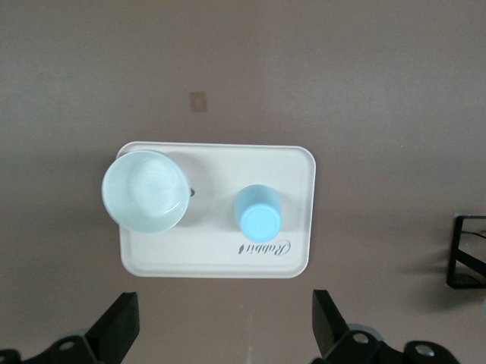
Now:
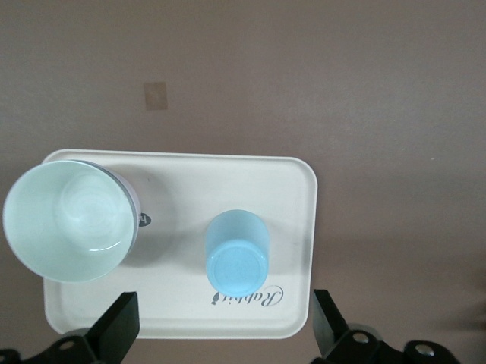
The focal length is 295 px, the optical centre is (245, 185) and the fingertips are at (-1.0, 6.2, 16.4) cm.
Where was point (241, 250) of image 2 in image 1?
[263, 210]
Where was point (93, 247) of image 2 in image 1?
[156, 211]
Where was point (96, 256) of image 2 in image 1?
[158, 217]
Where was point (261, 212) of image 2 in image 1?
[275, 186]
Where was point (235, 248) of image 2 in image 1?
[259, 209]
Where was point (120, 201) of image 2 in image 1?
[175, 178]
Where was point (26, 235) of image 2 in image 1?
[115, 203]
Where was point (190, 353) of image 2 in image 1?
[223, 288]
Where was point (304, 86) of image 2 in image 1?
[307, 94]
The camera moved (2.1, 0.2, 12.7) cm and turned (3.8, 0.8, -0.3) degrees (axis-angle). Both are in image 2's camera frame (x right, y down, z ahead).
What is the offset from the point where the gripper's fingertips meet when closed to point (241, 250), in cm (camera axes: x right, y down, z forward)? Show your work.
Match in image 1: (263, 210)
Lens distortion: small
Without the rotation = (263, 210) rotated by (-3.8, -0.8, 0.3) degrees = (259, 230)
Disparity in y = 230 - 250 = -20 px
Pixels from centre = 230 - 185 = 45 px
Depth = (focal length · move down - pixels from centre · move ahead) / disparity = (295 · 0.2 - 45 · 12.7) / (-20) = (59 - 571.5) / (-20) = -512.5 / (-20) = 25.6 cm
Right of the camera = (x - centre x) · depth / focal length = (241 - 245) · 25.6 / 295 = -0.3 cm
Down from the camera = (y - centre y) · depth / focal length = (250 - 185) · 25.6 / 295 = 5.6 cm
Offset = (right, down, depth) - fingertips = (-0.3, 5.6, 25.6) - (-1.0, 6.2, 16.4) = (0.7, -0.6, 9.2) cm
Between the fingers? no
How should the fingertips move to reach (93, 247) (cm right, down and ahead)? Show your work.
Match in image 1: (156, 211)
Lens distortion: small
Without the rotation = (156, 211) rotated by (-3.8, -0.8, 0.3) degrees = (151, 231)
Disparity in x = 151 - 93 = 58 px
Pixels from centre = 151 - 245 = -94 px
Depth = (focal length · move right - pixels from centre · move ahead) / disparity = (295 · 2.1 - (-94) · 12.7) / 58 = (619.5 - (-1193.8)) / 58 = 1813.3 / 58 = 31.3 cm
Right of the camera ≈ -16.3 cm
Down from the camera ≈ 6.7 cm
Offset = (right, down, depth) - fingertips = (-16.3, 6.7, 31.3) - (-1.0, 6.2, 16.4) = (-15.3, 0.5, 14.9) cm
Between the fingers? no
